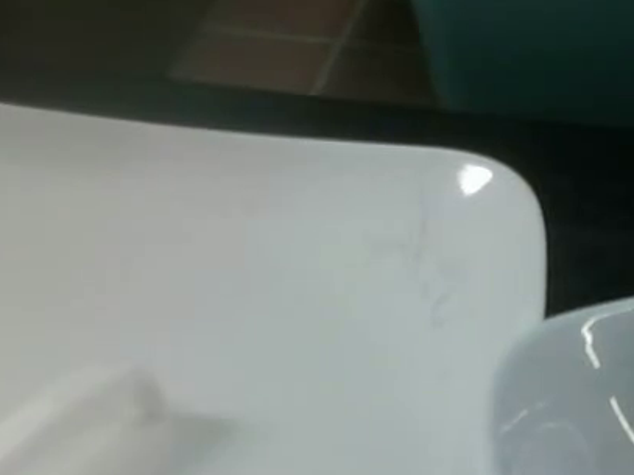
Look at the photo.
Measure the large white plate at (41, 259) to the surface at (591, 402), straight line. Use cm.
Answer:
Around 15.5 cm.
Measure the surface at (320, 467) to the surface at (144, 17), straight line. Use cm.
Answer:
Around 18.1 cm.
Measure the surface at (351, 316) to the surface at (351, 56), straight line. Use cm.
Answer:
Around 13.9 cm.
